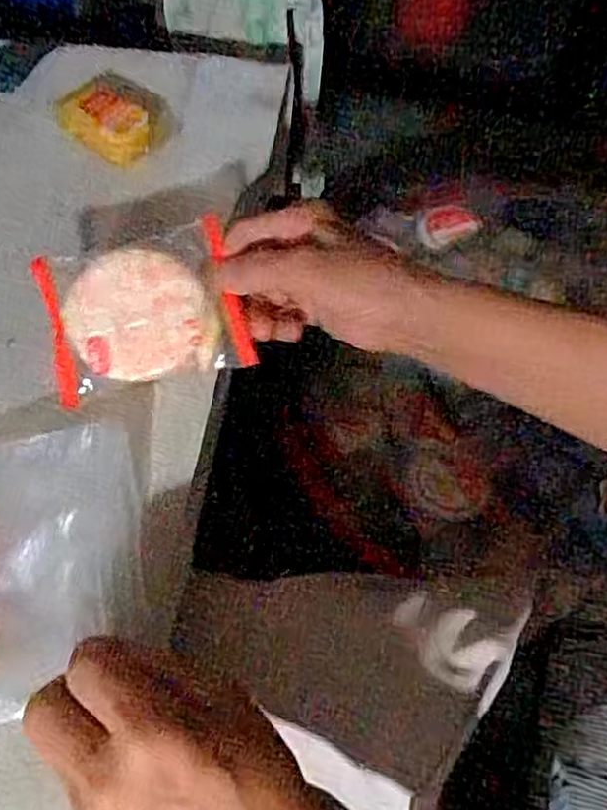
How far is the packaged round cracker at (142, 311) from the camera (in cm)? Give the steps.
Edge pixels: (52, 345), (242, 301)
Physical span ≈ 11.0 cm
Span in the image = √((242 − 52)² + (345 − 301)²) = 195 px
Focal length ≈ 710 px
Depth = focal length × physical span / span in the image = 710 × 11.0 / 195 = 40.1 cm
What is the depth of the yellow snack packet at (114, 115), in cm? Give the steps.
Edge pixels: (70, 92), (152, 150)
Physical span ≈ 7.4 cm
Span in the image = √((152 − 70)² + (150 − 92)²) = 100 px
Depth = focal length × physical span / span in the image = 710 × 7.4 / 100 = 52.5 cm
